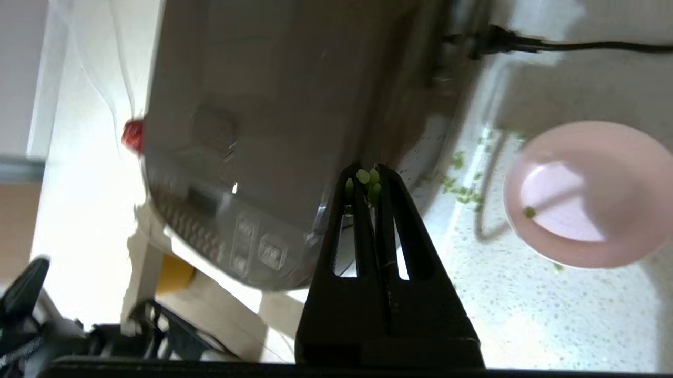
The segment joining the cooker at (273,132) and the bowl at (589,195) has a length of twenty-nine centimetres.
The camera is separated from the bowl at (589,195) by thirty-one centimetres.
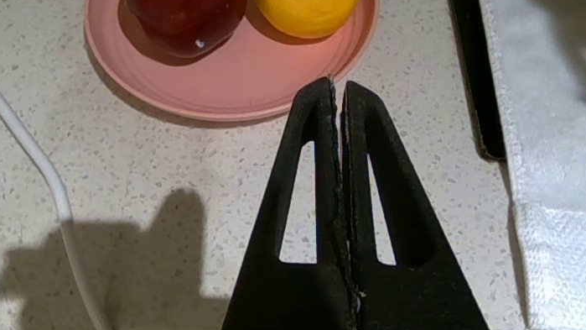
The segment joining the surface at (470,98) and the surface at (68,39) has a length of twenty-seven centimetres.
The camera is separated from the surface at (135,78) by thirty-three centimetres.
